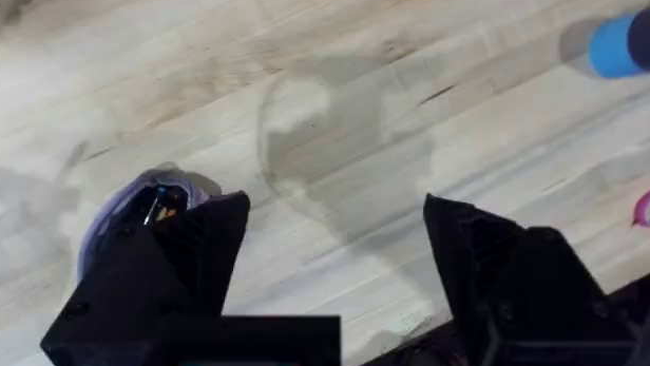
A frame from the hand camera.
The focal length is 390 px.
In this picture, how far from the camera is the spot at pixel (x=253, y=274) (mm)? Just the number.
480
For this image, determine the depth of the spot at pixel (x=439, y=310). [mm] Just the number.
502
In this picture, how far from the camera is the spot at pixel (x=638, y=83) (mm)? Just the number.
485
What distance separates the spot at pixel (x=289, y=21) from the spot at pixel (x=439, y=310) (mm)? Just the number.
407
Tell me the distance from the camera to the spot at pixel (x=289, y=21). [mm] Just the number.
448
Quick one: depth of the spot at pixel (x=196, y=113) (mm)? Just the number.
453
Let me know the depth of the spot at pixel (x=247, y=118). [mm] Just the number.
458
